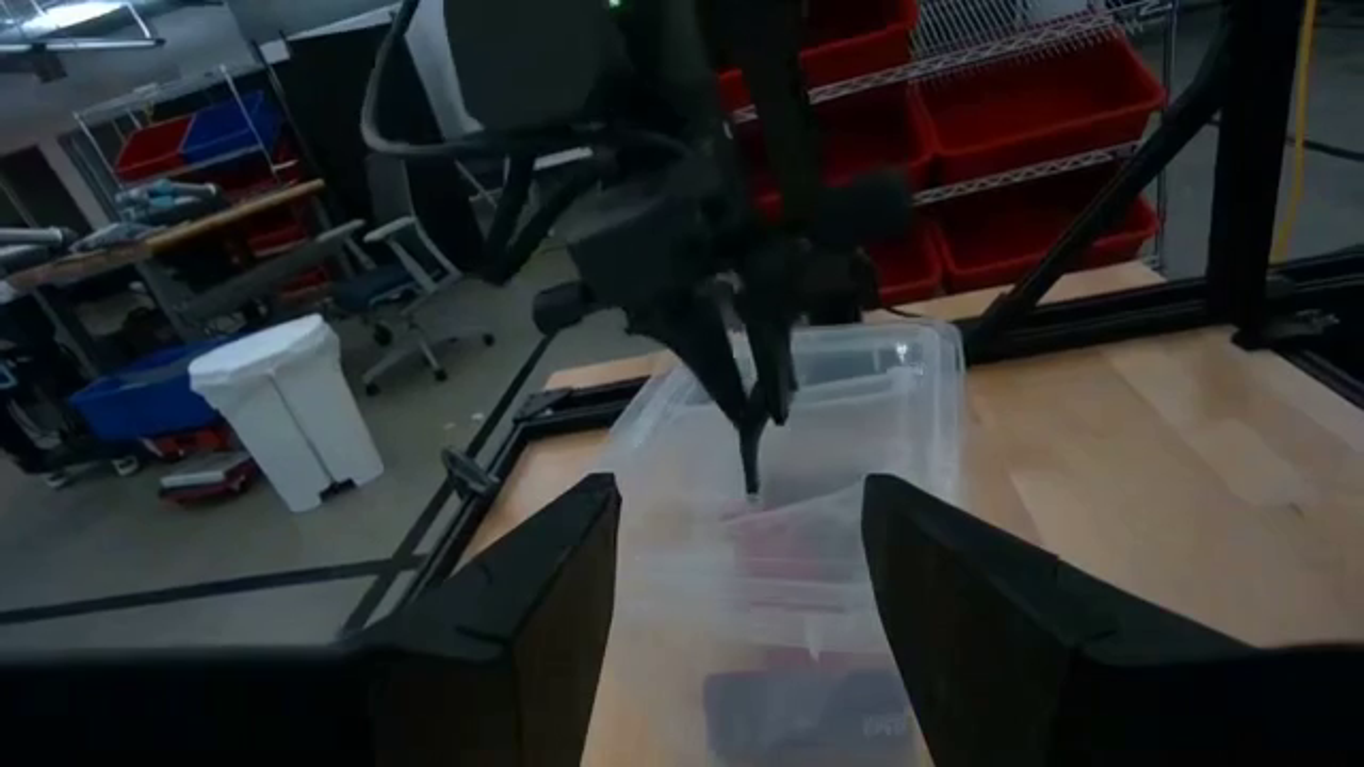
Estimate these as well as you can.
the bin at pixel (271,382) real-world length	0.6 meters
